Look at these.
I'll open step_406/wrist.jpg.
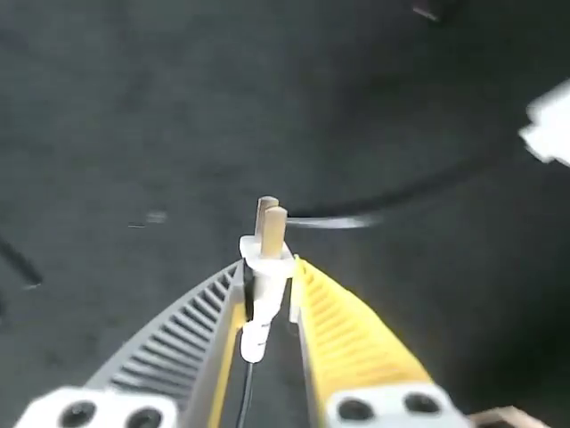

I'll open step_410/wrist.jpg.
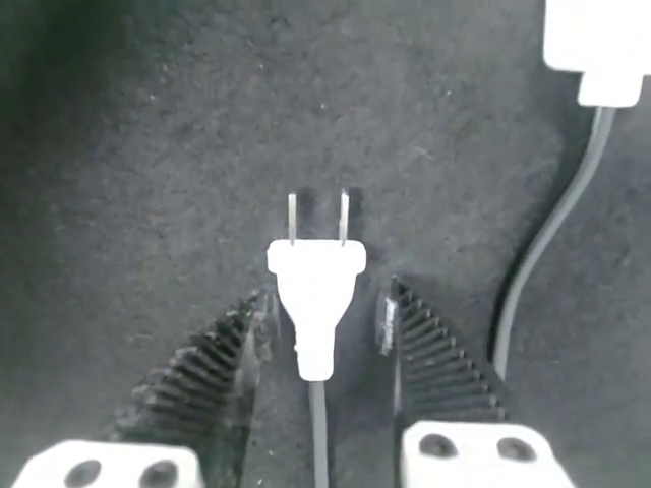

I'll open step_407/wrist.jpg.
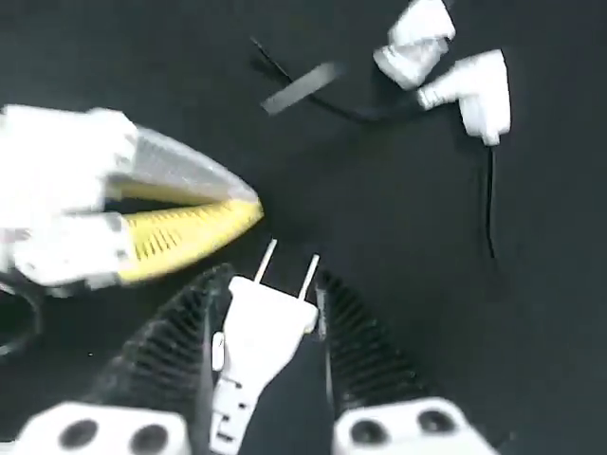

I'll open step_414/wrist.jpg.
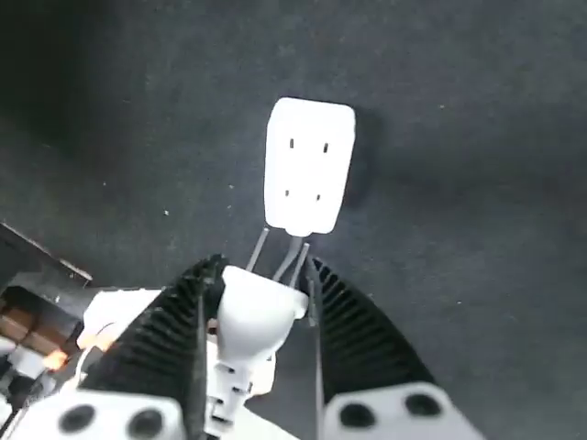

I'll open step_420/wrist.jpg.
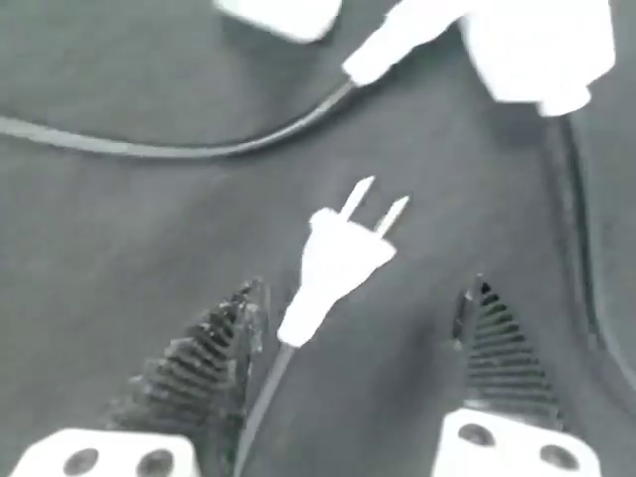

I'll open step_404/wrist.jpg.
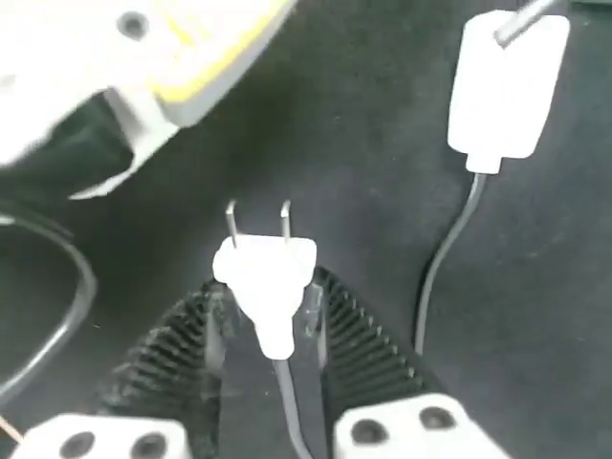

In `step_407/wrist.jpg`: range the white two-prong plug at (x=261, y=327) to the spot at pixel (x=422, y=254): 22cm.
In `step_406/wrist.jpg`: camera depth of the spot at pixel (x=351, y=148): 20cm.
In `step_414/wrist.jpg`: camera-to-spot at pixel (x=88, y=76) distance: 16cm.
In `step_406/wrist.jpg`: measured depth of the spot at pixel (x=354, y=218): 21cm.
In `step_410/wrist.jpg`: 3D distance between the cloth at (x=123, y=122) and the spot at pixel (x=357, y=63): 6cm.
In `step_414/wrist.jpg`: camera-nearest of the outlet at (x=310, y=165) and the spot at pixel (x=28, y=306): The outlet at (x=310, y=165).
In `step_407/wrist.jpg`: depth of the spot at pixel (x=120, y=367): 9cm.
